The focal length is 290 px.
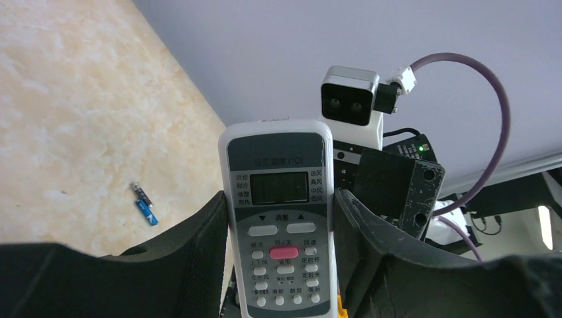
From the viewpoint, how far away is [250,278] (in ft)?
0.478

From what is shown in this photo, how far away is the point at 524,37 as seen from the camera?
1.825ft

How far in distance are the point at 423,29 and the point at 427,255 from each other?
618 mm

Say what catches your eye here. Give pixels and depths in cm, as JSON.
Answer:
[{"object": "white rectangular plastic remote control", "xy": [283, 226], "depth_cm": 13.8}]

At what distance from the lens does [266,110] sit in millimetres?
722

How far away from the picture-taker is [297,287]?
0.147m

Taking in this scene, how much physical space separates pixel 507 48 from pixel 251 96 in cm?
55.3

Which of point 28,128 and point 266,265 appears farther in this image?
point 28,128

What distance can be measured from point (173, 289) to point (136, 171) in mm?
413

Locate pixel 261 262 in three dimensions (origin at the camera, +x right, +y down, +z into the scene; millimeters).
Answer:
(-12, 52, 143)

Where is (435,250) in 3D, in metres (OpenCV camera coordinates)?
(0.043, 0.026, 0.082)

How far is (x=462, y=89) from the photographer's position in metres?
0.633

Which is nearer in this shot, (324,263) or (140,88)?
(324,263)

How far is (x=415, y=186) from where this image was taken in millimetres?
209

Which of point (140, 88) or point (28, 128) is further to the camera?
point (140, 88)

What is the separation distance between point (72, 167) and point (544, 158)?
0.979 metres

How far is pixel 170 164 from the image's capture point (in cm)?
49.6

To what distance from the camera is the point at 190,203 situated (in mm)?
505
